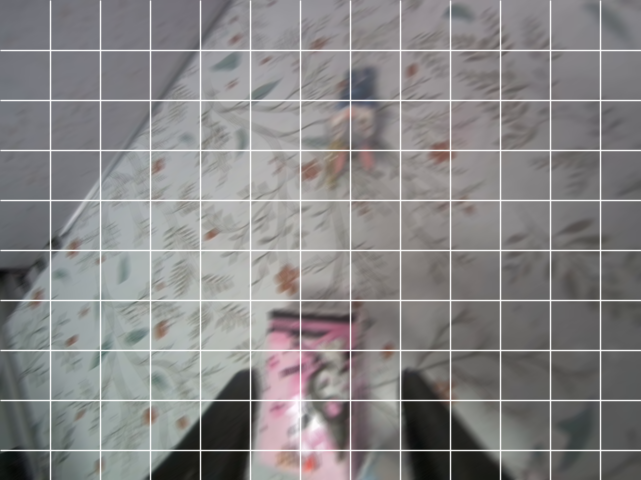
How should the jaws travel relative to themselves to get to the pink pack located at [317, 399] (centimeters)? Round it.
1 to the left / 4 down / 2 forward

